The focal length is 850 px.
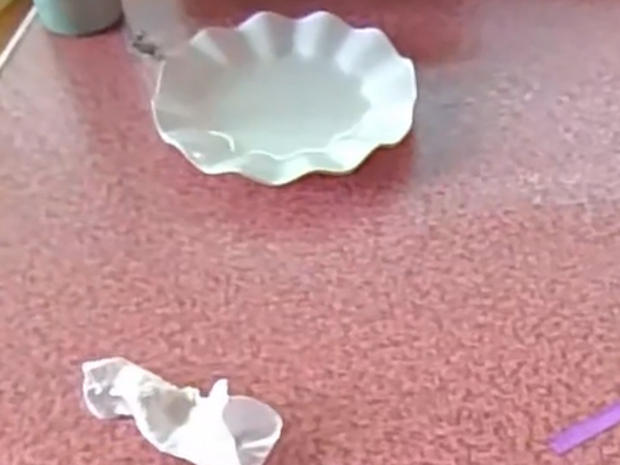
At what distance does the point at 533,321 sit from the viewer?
0.494 metres

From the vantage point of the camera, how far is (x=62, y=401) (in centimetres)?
48.0

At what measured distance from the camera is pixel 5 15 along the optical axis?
74.4 cm

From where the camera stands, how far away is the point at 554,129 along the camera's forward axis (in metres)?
0.606

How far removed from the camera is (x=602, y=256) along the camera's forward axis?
52.5 cm

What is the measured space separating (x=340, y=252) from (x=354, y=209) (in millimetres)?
39

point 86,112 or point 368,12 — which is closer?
point 86,112

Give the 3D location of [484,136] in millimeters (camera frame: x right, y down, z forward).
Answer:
(125, -69, 604)

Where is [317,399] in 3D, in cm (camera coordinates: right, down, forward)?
(0.4, 9.2, 46.9)

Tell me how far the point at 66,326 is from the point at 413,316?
0.662 feet

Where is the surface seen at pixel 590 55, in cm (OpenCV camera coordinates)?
(22.5, -14.3, 66.6)

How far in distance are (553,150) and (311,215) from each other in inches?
7.04

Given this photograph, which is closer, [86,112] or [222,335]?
[222,335]

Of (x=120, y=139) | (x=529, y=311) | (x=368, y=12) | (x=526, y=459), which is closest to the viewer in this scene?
(x=526, y=459)

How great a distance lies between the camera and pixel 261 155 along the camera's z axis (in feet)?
1.927

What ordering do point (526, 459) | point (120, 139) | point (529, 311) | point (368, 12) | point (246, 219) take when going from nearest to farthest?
point (526, 459) < point (529, 311) < point (246, 219) < point (120, 139) < point (368, 12)

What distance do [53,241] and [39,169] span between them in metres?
0.068

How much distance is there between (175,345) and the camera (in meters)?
0.500

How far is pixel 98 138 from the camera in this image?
2.040 feet

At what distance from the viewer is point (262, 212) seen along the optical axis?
0.566m

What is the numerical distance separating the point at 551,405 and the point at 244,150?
267mm

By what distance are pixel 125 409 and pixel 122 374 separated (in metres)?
0.019

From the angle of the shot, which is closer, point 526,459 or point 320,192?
point 526,459
